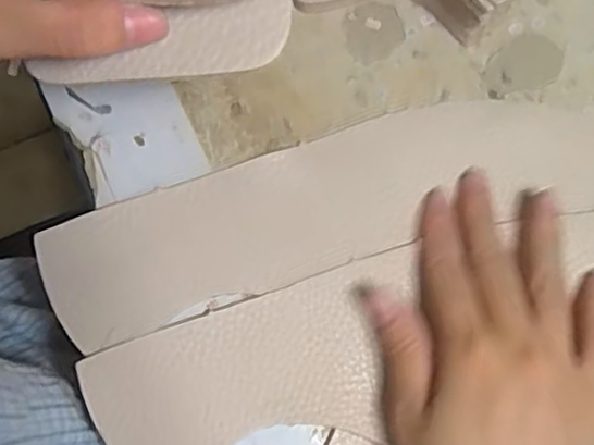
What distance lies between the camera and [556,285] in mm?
287

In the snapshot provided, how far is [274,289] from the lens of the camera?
313 mm

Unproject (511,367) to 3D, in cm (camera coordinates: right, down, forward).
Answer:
(8.2, 5.4, 26.2)

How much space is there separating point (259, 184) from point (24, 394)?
13.2 centimetres

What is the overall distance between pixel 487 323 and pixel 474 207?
0.195ft

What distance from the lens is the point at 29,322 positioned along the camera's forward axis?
1.393 feet

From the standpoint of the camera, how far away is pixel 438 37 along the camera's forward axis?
1.131ft

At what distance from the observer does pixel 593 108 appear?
0.334 metres

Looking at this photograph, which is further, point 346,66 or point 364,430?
point 346,66

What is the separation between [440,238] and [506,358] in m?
0.064

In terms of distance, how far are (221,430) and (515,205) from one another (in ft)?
0.548

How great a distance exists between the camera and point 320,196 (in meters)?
0.324

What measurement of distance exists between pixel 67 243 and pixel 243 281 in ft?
0.277

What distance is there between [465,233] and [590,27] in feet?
0.440

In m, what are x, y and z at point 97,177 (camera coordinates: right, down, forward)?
(-0.094, -0.022, 0.329)

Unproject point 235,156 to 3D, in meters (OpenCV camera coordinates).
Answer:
(-0.029, -0.032, 0.330)

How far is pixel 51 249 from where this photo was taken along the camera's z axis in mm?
325

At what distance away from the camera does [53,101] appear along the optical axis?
330mm

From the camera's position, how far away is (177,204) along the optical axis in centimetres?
32.5
